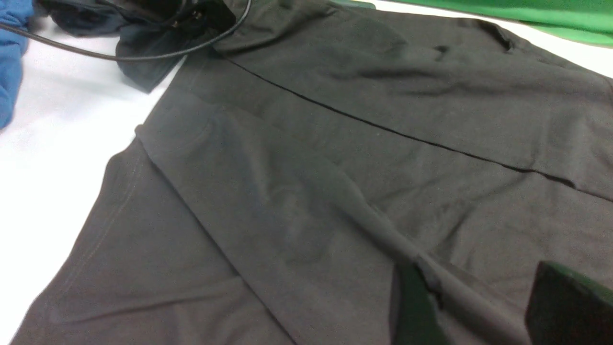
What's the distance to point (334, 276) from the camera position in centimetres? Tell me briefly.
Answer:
37.9 centimetres from the camera.
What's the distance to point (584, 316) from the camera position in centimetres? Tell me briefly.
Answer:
8.8 centimetres from the camera.
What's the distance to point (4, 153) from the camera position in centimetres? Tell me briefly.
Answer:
53.2 centimetres from the camera.
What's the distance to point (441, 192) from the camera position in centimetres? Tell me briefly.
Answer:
40.8 centimetres from the camera.
